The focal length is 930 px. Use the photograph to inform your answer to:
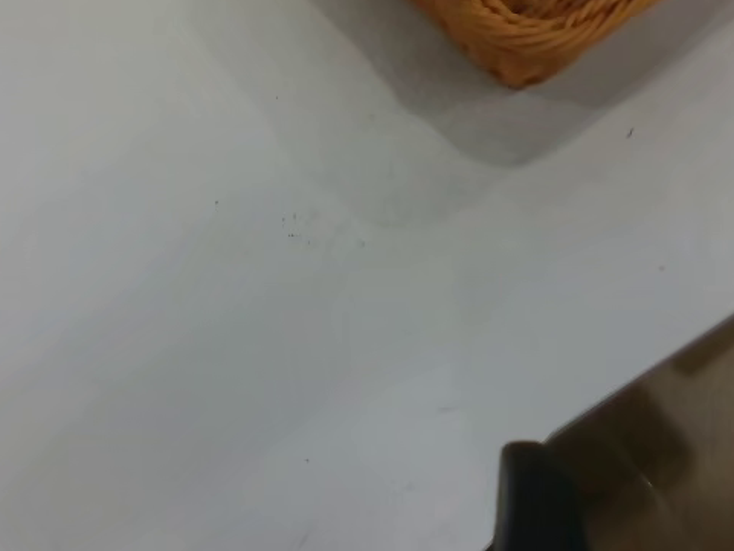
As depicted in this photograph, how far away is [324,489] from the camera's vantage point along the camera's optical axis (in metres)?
0.379

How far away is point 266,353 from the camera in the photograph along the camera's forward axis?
408 mm

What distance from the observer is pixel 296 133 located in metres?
0.463

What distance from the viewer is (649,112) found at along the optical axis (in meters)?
0.478

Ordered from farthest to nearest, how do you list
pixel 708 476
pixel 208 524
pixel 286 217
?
pixel 708 476
pixel 286 217
pixel 208 524

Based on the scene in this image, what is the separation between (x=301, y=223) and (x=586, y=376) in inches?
5.81

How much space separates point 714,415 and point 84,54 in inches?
42.86

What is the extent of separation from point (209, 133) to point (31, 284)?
111 mm

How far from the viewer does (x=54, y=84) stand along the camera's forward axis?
18.54 inches

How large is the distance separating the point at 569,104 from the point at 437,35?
3.07 inches

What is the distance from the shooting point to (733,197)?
0.457m

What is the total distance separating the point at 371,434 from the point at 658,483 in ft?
3.245

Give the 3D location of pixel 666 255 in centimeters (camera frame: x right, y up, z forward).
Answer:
(14.0, 0.9, 44.0)

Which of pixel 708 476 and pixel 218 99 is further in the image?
pixel 708 476

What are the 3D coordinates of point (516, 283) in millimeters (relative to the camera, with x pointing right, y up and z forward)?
(69, -4, 429)

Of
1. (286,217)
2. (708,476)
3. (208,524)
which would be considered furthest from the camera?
(708,476)

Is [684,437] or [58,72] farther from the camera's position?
[684,437]

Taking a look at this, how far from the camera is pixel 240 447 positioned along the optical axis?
386mm

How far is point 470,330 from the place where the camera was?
41.6cm

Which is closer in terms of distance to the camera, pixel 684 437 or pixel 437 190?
pixel 437 190

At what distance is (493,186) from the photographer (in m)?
0.454

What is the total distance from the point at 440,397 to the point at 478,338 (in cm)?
3.4

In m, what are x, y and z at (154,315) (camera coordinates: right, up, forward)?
(-0.094, -0.018, 0.415)
